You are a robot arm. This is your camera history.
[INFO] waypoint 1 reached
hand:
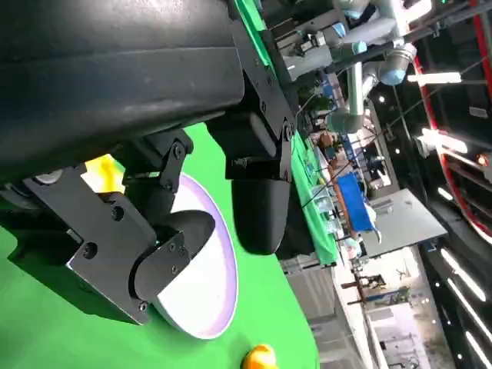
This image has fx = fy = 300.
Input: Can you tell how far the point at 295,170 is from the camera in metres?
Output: 1.11 m.
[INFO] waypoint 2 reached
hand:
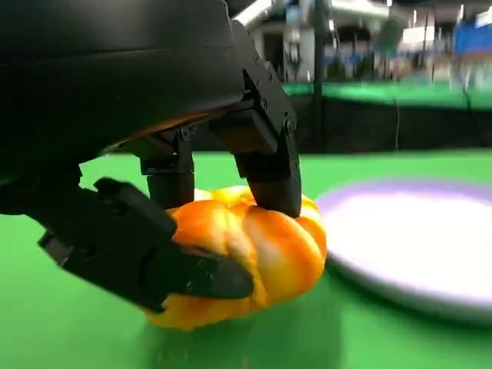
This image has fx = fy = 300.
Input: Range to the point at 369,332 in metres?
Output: 0.16 m.
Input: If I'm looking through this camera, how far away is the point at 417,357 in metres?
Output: 0.14 m.
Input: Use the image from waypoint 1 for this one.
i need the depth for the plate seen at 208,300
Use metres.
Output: 0.37 m.
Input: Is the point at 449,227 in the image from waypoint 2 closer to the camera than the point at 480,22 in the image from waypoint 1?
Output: Yep.
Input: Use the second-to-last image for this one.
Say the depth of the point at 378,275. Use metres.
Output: 4.77 m.
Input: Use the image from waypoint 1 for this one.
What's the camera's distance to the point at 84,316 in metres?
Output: 0.22 m.
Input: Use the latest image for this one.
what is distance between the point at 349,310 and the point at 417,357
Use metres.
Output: 0.04 m.
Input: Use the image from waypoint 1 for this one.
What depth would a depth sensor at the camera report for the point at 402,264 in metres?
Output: 4.69 m.
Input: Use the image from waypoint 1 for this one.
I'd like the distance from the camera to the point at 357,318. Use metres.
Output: 1.52 m.
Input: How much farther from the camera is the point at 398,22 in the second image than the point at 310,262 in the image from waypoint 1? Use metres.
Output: 0.22 m.
